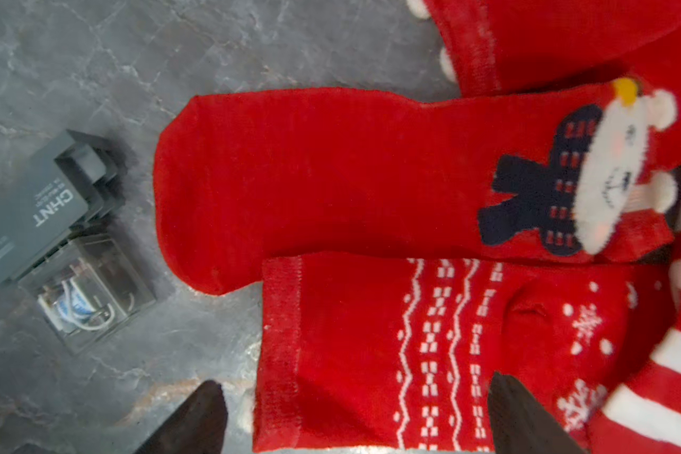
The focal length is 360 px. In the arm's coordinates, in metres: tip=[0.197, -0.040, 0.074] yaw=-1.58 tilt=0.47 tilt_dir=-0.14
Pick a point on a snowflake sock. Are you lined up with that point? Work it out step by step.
Snowflake sock: at (389, 338)
Where the gripper would land: (345, 333)
Gap right in the image: about 0.019 m
Gap up in the image: about -0.004 m
Image right, in the arm's axes = (cos(yaw), sin(yaw)) = (cos(-1.58), sin(-1.58)) = (-0.009, -1.000)
Image up, in the arm's axes = (-sin(yaw), cos(yaw)) = (1.000, -0.009)
Move = gap right * image right + gap up * image up = 0.019 * (-0.009, -1.000) + (-0.004) * (1.000, -0.009) = (-0.004, -0.019) m
Goal = tip + move = (0.197, -0.040) + (-0.004, -0.019) = (0.193, -0.059) m
Length of the move = sqrt((-0.004)^2 + (-0.019)^2) = 0.019 m
Lined up (within 0.02 m)? 0.019 < 0.02, so yes
